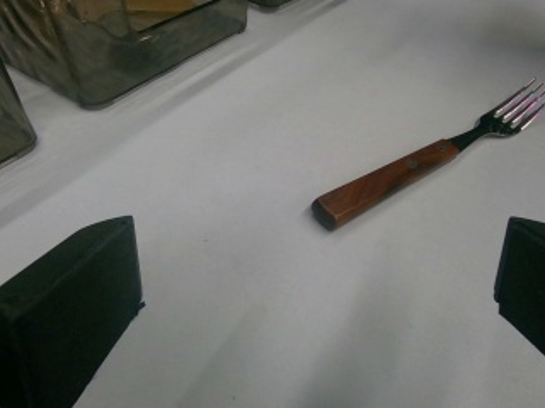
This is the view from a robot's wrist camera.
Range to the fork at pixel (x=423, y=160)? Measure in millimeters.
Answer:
Roughly 194 mm.
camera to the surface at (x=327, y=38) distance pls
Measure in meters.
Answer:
Depth: 0.297 m.
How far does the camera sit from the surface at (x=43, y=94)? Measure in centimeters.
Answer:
It's roughly 21.3 cm from the lens.
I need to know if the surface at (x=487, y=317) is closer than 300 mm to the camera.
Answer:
Yes
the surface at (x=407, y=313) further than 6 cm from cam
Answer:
Yes
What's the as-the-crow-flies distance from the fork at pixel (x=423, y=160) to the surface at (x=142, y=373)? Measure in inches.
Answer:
It comes to 6.4 in.
